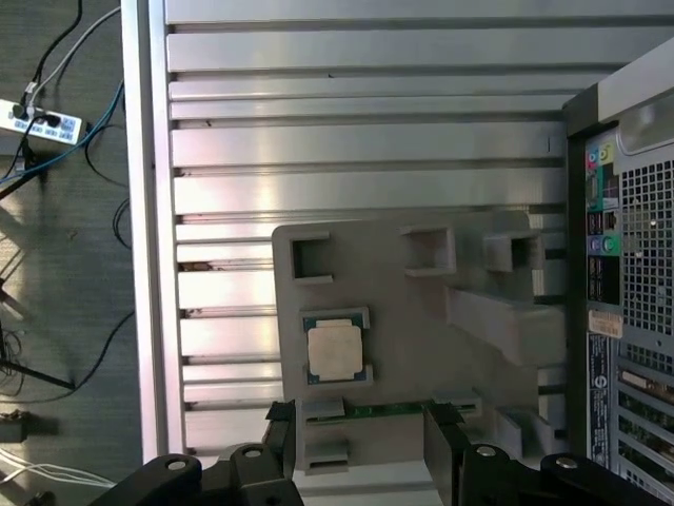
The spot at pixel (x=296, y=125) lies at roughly 35.0 cm from the camera.
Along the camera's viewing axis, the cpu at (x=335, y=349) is 33.4 cm out.
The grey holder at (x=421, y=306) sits 35.1 cm from the camera.
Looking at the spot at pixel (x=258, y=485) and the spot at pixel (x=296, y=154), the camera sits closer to the spot at pixel (x=258, y=485).
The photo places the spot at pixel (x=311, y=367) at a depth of 33.4 cm.
